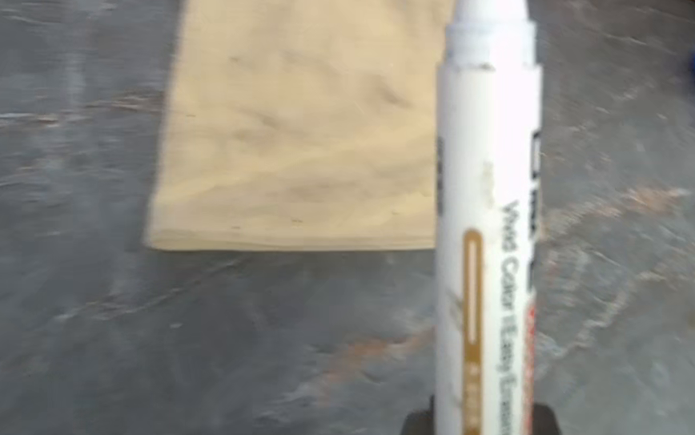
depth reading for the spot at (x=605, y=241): 21 centimetres
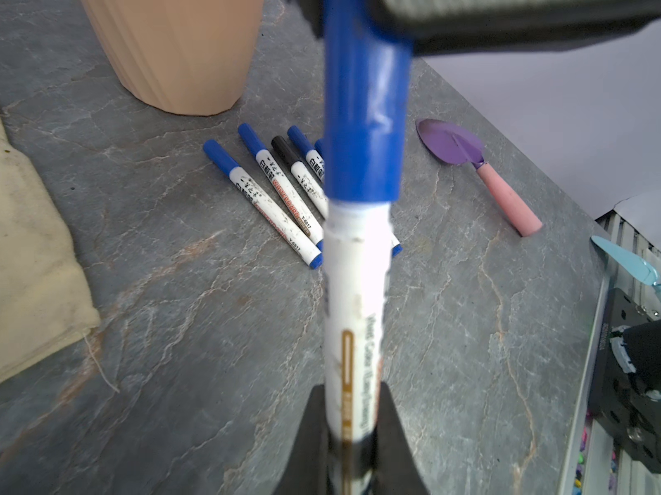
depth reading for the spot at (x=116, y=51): 21 centimetres
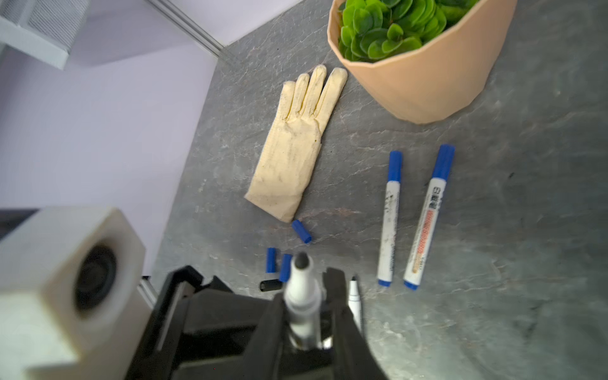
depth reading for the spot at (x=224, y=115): 57 centimetres
